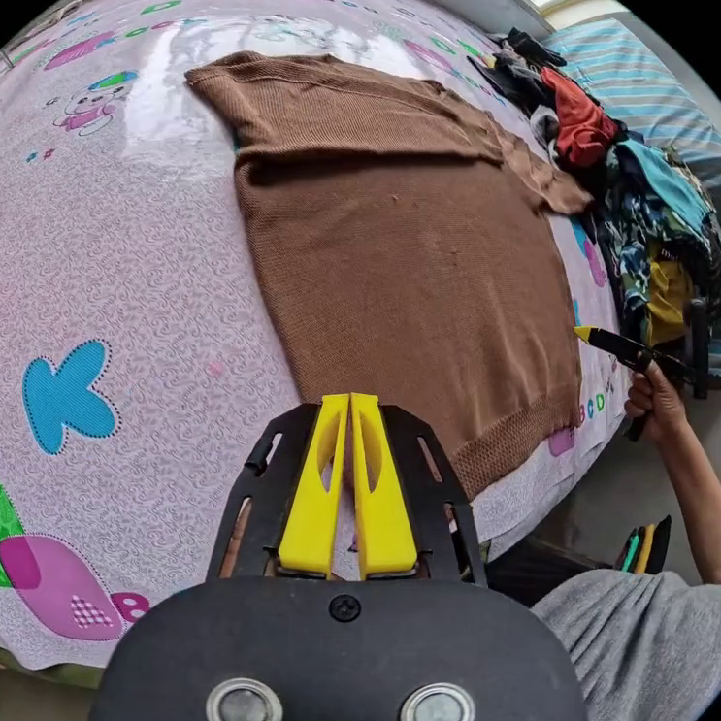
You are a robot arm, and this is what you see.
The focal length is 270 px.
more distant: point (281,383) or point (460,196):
point (460,196)
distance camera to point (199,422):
7 inches
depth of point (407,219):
10 inches
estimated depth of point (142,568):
5 inches
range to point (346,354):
9 inches
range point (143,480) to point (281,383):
5 inches
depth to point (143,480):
6 inches
